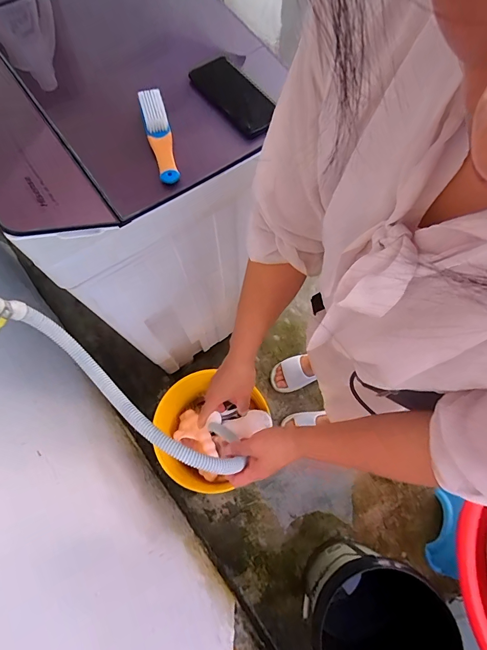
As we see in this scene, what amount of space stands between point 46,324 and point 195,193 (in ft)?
0.902

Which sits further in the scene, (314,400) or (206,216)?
(314,400)

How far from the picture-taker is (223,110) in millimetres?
543

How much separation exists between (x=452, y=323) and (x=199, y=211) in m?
0.426

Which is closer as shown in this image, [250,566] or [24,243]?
[24,243]

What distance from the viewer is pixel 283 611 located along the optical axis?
1.100 m

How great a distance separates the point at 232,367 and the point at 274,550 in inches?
35.37

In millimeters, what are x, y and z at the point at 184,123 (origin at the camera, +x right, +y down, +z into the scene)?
(-88, -302, 542)

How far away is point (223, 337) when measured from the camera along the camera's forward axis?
4.254ft

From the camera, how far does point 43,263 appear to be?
1.533 ft

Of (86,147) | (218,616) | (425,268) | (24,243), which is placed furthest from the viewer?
(86,147)

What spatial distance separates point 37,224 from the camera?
7.312ft

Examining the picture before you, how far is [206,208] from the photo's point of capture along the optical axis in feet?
1.889

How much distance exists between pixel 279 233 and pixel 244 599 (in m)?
1.177

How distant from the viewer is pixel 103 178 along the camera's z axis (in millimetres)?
1456

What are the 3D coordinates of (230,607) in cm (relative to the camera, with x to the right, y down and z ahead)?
(-3.3, 73.5, 94.2)

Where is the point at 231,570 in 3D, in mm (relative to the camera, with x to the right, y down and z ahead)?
(-38, 776, 1146)

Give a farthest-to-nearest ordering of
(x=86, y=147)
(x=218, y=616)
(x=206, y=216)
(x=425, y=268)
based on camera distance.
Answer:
(x=86, y=147), (x=218, y=616), (x=206, y=216), (x=425, y=268)

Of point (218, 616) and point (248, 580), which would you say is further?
point (248, 580)

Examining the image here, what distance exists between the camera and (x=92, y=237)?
0.476 m

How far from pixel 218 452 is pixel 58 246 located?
28.68 inches

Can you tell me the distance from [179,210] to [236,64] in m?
0.279

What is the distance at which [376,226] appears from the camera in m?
0.279
